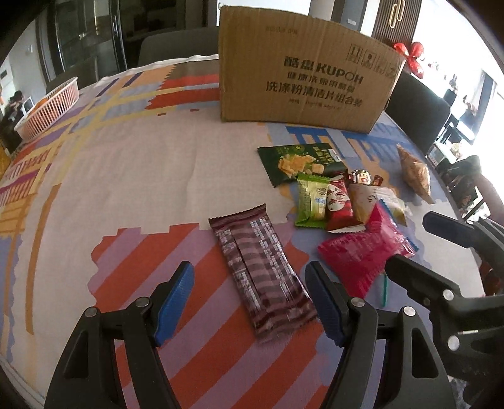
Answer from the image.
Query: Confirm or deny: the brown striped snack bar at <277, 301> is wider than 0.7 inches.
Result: Yes
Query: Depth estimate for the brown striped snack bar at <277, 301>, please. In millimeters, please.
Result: Approximately 116 millimeters.
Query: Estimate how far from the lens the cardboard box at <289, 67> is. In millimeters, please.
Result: It's about 161 millimeters away.
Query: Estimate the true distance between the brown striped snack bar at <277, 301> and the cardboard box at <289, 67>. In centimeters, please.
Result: About 22.1 centimeters apart.
